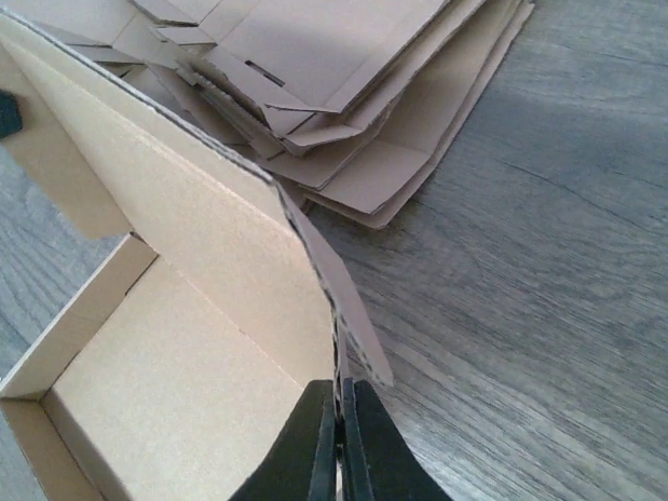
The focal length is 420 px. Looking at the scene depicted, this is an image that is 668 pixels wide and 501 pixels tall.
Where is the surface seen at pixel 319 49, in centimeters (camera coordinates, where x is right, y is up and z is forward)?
(-1.0, 14.3, 29.8)

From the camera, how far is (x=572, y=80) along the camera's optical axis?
0.816 ft

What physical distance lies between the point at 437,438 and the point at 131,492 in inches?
6.90

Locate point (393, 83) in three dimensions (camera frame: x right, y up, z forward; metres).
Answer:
(0.035, 0.100, 0.252)

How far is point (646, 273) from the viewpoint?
0.200 m

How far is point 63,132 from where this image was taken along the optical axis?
0.679 ft

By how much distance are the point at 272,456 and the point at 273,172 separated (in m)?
0.218

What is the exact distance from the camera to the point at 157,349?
26.6 cm

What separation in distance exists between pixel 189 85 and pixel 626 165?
0.300 meters

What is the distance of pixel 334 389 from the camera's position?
0.086m

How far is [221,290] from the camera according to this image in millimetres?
221

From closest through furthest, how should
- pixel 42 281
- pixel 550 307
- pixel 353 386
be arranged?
pixel 353 386
pixel 550 307
pixel 42 281

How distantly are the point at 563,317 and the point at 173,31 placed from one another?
34.0 centimetres

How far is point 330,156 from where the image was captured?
258mm

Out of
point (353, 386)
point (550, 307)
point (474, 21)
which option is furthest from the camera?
point (474, 21)

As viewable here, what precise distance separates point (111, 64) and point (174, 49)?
0.287 feet

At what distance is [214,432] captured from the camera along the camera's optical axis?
234mm

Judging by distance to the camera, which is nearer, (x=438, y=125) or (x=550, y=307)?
(x=550, y=307)

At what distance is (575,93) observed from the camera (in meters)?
0.245

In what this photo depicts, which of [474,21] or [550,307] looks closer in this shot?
[550,307]

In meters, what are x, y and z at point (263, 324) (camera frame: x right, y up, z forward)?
(-0.033, -0.035, 0.201)

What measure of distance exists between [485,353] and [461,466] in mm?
54
